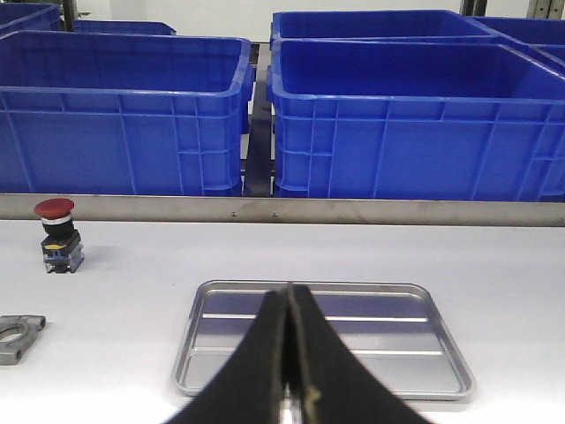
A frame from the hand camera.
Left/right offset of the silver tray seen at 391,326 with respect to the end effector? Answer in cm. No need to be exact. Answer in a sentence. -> The off-center distance of the silver tray seen at 391,326 from the gripper centerline is 10 cm to the right.
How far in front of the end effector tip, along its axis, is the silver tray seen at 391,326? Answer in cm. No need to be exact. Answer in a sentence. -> Along the tool axis, the silver tray seen at 391,326 sits beyond the tool tip by 24 cm.
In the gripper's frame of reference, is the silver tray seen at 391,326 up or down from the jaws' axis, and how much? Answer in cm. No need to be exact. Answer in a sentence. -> The gripper's vertical error to the silver tray seen at 391,326, expressed in its own frame, is 18 cm down.
